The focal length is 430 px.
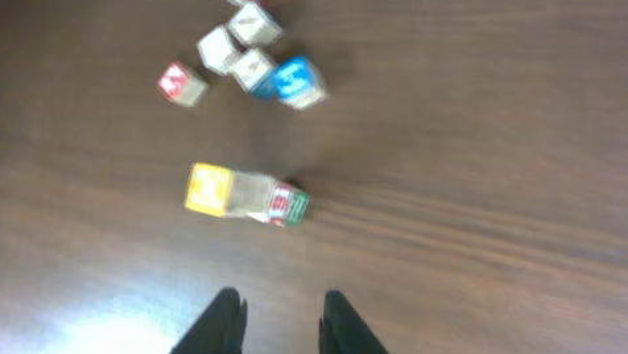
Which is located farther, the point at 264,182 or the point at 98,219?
the point at 98,219

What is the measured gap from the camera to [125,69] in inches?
19.81

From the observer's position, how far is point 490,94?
329mm

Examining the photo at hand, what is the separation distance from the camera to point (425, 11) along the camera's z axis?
357 millimetres

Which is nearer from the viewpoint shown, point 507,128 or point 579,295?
point 579,295

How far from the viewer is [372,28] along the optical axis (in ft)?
1.231

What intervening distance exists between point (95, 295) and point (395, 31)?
16.72 inches

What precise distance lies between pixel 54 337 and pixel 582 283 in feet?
1.759

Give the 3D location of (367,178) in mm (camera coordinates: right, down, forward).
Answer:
(43, 1, 360)

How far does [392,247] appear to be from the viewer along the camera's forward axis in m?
0.345

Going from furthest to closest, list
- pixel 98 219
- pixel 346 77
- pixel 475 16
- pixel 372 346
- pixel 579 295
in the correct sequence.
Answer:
pixel 98 219
pixel 346 77
pixel 475 16
pixel 579 295
pixel 372 346

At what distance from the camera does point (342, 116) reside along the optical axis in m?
0.376

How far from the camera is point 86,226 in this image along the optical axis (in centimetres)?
49.5

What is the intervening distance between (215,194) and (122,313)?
0.875 feet

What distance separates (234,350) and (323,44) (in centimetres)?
34.7

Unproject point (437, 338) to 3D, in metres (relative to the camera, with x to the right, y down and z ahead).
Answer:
(0.088, 0.116, 0.324)

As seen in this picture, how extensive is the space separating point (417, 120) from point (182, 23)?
11.63 inches

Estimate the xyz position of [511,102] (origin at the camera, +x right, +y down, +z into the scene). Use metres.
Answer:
(0.144, -0.055, 0.323)

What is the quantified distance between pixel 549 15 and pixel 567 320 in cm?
21.2

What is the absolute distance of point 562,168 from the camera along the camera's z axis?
304 millimetres

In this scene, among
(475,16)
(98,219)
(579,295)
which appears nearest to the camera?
(579,295)

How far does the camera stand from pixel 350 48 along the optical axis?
38.2cm

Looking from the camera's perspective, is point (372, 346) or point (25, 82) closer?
point (372, 346)
